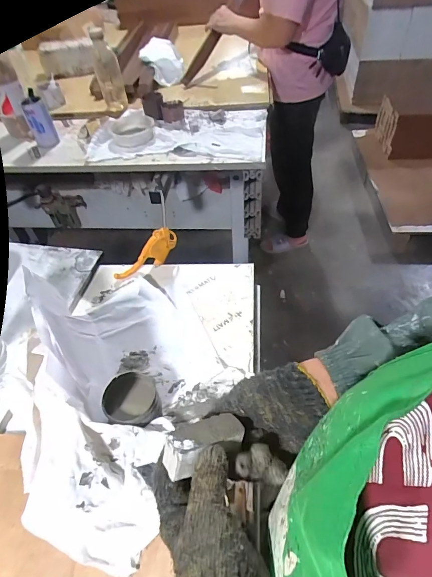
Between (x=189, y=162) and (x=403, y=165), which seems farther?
(x=403, y=165)

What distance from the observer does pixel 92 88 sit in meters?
1.265

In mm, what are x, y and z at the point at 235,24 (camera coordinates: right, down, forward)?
(65, -863, 1149)

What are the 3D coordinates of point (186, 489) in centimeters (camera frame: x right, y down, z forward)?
(-2.5, 16.8, 29.3)

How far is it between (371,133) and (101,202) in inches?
74.45

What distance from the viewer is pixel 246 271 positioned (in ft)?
1.996

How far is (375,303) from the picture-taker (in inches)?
67.49

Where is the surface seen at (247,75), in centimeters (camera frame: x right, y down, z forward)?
(11.9, -79.5, 130.7)

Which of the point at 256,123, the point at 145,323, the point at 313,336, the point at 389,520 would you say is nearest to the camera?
the point at 389,520

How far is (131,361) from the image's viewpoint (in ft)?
1.656

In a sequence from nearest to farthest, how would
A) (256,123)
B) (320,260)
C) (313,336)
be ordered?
(256,123), (313,336), (320,260)

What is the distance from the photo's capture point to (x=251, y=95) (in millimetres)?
1173

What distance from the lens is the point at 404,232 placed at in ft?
5.744

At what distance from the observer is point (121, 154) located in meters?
0.992

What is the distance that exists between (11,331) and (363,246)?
5.988 ft

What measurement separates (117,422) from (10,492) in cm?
14.4

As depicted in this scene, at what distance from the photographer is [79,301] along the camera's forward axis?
603 mm

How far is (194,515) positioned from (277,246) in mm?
1726

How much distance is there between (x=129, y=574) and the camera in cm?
33.6

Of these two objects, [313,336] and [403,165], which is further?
[403,165]

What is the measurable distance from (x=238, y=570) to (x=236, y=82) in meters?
1.387

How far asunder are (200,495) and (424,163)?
2.597 m

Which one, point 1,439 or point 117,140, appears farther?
point 117,140
